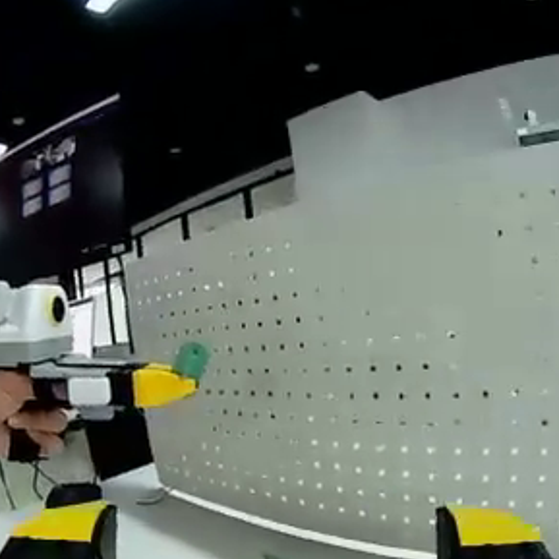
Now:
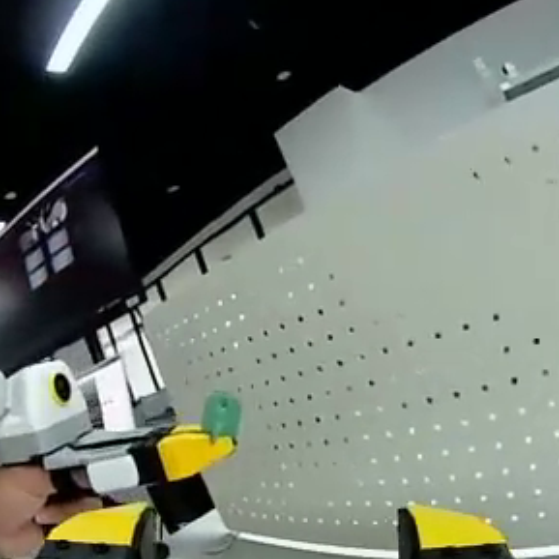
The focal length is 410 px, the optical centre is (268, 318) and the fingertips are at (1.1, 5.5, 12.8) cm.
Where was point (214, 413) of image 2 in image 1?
[185, 358]
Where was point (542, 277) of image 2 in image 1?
[502, 309]
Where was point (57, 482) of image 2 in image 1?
[37, 390]
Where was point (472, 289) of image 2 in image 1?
[437, 304]
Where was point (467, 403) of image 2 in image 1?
[409, 406]
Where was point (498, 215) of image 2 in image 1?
[475, 245]
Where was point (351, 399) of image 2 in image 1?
[305, 381]
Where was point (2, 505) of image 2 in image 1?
out of view
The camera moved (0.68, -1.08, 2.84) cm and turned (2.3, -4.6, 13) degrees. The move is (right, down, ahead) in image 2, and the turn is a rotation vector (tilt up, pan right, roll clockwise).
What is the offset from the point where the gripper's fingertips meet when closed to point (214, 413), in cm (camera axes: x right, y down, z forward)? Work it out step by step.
Same point in image 1: (185, 358)
Lens distortion: small
Without the rotation = (185, 358) rotated by (-2.3, 4.6, -13) degrees = (231, 388)
Shift in y = 388 - 413 = -25 px
Pixels from centre = 388 - 318 = 70 px
Depth = (focal length * move down - pixels from centre * move ahead) / shift = (410 * (-1.08) - 70 * 2.84) / (-25) = (-442.8 - 198.8) / (-25) = -641.6 / (-25) = 25.7 cm
Right of the camera ≈ -3.5 cm
Down from the camera ≈ 6.1 cm
From the fingertips = (right, down, depth) - fingertips = (-3.5, 6.1, 25.7) - (1.1, 5.5, 12.8) = (-4.6, 0.6, 12.9) cm
Between the fingers? no
